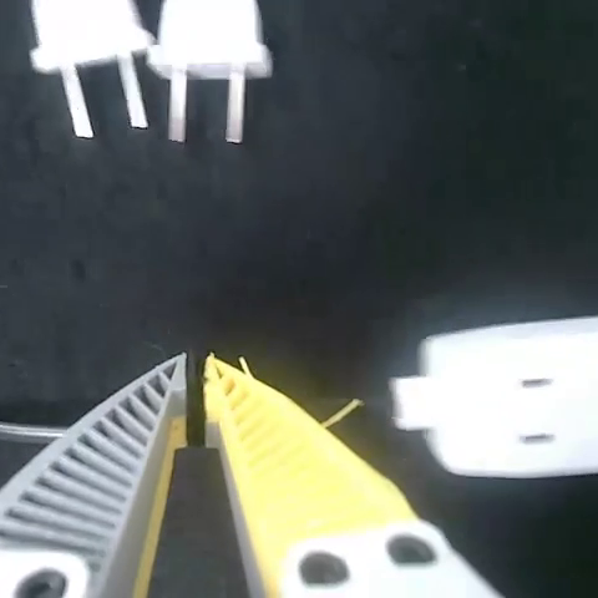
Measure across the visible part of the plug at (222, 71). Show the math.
Physical span: about 2.5 cm
Endpoints: (156, 71), (270, 71)
Span in the image = 270 - 156 = 114 px
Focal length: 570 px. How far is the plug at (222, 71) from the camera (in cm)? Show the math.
Depth = focal length * physical span / span in the image = 570 * 2.5 / 114 = 12.5 cm
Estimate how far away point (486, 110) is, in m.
0.13
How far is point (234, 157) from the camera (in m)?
0.13
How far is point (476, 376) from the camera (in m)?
0.11
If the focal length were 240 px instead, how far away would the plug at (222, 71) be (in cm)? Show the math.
Depth = focal length * physical span / span in the image = 240 * 2.5 / 114 = 5.3 cm
